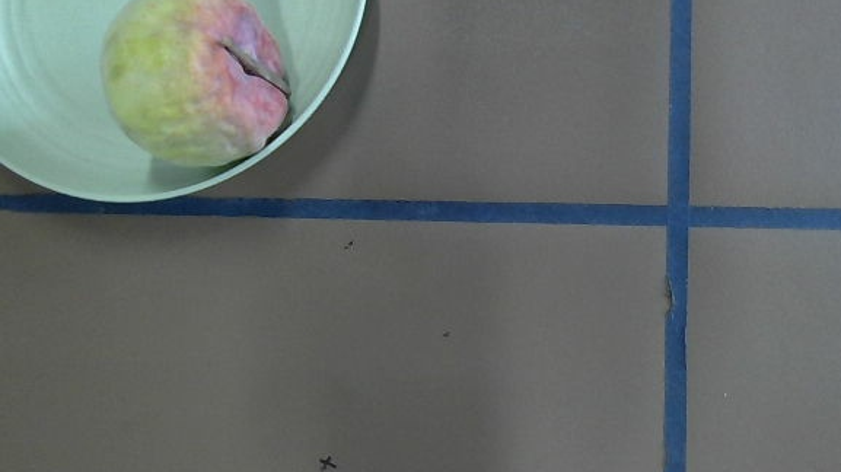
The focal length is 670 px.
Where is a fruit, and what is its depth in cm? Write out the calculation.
Pixel: (196, 83)
Edge pixels: (107, 96), (280, 53)
Size in the image = √((280 − 107)² + (96 − 53)²) = 178 px
Actual size ≈ 7.7 cm
Distance = focal length × actual size ÷ size in the image = 670 × 7.7 ÷ 178 = 29.0 cm
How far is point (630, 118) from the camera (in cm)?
32.7
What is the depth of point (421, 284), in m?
0.330
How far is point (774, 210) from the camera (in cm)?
32.0
